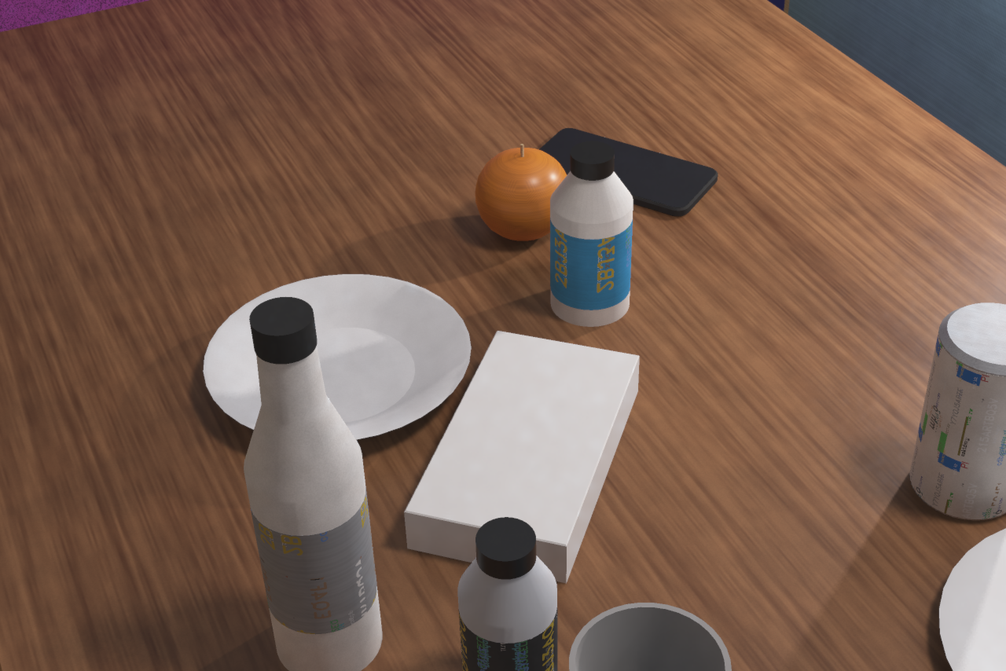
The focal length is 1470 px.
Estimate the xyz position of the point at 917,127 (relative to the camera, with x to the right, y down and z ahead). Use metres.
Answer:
(0.355, -0.178, 1.256)

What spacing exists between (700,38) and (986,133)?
0.408 metres

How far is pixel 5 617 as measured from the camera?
849 millimetres

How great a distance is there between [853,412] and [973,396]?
0.475ft

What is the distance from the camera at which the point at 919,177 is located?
1194mm

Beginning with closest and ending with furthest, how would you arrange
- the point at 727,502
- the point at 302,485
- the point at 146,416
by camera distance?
the point at 302,485 < the point at 727,502 < the point at 146,416

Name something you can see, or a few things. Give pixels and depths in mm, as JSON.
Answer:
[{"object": "phone", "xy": [644, 172], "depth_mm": 1195}]

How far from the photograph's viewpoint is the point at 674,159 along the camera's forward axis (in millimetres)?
1210

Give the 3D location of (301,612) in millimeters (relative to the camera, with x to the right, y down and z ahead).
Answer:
(-106, 146, 772)

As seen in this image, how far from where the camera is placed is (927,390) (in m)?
0.870

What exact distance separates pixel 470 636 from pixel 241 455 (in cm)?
26.9

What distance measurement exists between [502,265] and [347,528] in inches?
15.90

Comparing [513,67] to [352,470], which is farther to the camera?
[513,67]

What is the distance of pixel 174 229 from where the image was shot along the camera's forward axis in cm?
116.0

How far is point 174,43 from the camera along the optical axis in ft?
4.635

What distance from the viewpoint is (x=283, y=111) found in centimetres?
130.4

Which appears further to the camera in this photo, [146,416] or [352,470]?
[146,416]

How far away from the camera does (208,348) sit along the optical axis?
100.4 centimetres
